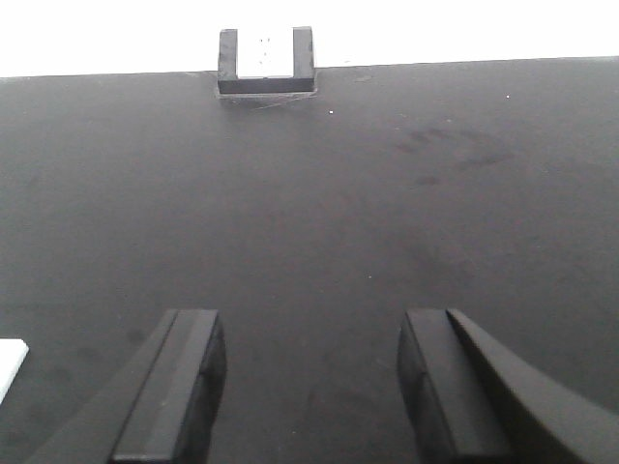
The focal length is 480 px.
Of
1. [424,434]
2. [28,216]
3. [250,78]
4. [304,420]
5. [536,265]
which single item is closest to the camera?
[424,434]

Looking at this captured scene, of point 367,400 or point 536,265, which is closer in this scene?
point 367,400

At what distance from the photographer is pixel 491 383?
0.088 meters

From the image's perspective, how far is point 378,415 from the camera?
345 mm

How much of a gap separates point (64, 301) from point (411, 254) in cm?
32.4

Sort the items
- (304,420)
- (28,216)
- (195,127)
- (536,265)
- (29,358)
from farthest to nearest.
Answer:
(195,127) > (28,216) > (536,265) > (29,358) > (304,420)

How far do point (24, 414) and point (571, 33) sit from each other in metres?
0.860

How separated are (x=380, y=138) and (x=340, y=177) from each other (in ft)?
0.324

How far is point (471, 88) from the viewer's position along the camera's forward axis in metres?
0.717

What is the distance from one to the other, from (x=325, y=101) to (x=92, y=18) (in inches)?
15.14

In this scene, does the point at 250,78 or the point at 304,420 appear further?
the point at 250,78

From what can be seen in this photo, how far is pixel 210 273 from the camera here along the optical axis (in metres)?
0.455

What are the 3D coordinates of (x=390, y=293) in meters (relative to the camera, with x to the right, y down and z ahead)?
(0.072, 0.070, 0.429)

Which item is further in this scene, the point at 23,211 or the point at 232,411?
the point at 23,211

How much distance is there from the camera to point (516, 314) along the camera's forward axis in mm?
407

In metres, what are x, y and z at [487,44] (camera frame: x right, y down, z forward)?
(0.285, -0.274, 0.773)

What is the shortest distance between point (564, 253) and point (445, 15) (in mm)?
447

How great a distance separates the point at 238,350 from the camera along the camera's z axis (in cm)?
38.9

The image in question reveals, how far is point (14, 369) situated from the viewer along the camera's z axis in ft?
1.240

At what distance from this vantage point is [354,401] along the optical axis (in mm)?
353

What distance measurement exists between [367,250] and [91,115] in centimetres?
47.2

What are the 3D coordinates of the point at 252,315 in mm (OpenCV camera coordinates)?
(-50, 87, 415)

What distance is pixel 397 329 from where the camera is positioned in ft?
1.311
